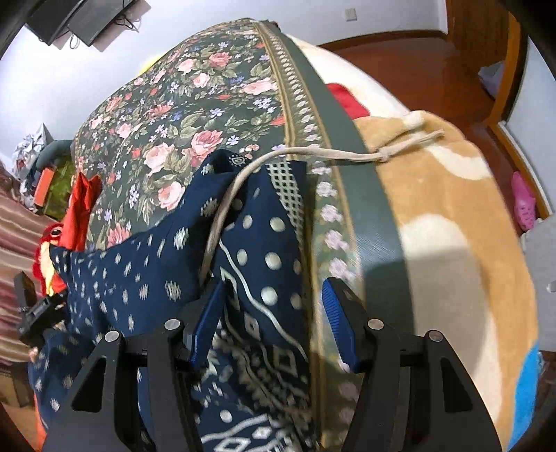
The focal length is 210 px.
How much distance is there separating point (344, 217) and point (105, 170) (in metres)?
0.61

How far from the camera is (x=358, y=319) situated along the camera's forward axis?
0.254 ft

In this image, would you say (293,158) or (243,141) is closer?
(293,158)

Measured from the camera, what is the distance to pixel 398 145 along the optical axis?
12.4 cm

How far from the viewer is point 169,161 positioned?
8.99 inches

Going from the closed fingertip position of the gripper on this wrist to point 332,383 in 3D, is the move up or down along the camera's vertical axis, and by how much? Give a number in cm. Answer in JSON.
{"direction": "down", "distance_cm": 5.1}

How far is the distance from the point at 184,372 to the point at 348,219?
115 mm

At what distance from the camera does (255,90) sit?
0.26m

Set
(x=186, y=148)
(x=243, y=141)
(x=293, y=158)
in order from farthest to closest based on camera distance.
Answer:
(x=186, y=148), (x=243, y=141), (x=293, y=158)

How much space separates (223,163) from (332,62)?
0.29 metres

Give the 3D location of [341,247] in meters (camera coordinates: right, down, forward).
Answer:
(0.041, 0.010, 0.119)

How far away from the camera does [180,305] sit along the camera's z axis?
0.12 meters

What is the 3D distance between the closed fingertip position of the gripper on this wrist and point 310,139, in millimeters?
119

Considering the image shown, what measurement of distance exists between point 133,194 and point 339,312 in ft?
0.83

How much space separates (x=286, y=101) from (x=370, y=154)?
0.488 ft

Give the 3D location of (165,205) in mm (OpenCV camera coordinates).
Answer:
(-112, -27, 208)

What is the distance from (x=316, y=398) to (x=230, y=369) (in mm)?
54

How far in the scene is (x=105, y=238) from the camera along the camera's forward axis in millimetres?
234

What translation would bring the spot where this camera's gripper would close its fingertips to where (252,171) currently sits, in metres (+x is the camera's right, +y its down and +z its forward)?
(-0.013, -0.074, 0.002)

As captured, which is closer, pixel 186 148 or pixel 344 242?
pixel 344 242

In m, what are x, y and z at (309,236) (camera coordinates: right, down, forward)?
(0.024, 0.004, 0.132)

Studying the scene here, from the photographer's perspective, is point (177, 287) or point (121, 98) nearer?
point (177, 287)

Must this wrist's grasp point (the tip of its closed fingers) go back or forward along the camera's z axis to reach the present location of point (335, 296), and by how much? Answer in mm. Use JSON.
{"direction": "back", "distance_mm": 36}

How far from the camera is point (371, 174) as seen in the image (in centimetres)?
12.5

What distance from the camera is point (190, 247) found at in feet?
0.40

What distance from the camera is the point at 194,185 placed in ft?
0.44

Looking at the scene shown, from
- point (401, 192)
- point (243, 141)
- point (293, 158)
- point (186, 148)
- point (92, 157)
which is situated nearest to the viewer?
point (401, 192)
